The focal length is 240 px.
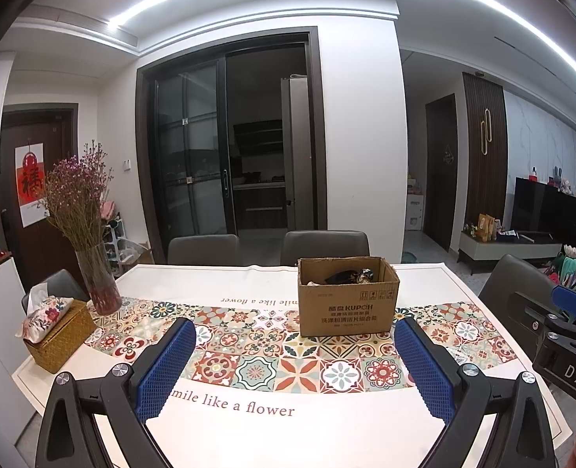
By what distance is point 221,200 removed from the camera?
1.884 m

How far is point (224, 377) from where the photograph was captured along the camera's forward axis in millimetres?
433

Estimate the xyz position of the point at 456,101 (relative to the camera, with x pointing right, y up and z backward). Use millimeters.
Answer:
(1994, 1645, -2048)

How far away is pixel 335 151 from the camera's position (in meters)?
1.561

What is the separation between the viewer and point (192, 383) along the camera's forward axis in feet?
1.347

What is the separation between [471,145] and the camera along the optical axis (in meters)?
1.981

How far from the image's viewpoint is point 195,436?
287 mm

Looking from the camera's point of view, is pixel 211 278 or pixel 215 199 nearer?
pixel 211 278

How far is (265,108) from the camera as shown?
3398 mm

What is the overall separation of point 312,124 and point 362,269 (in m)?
1.283

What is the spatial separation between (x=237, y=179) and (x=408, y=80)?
10.576 ft

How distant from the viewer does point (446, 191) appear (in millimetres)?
2716

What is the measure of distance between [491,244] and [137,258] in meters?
3.446

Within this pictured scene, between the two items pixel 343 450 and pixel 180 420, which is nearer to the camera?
pixel 343 450

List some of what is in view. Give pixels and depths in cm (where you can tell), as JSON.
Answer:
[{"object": "desk", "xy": [258, 447], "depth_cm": 27.7}, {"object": "floral cover", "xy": [45, 317]}]

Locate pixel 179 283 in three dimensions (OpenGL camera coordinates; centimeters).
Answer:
(-41.8, -18.5, -85.0)

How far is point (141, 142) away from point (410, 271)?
2146mm
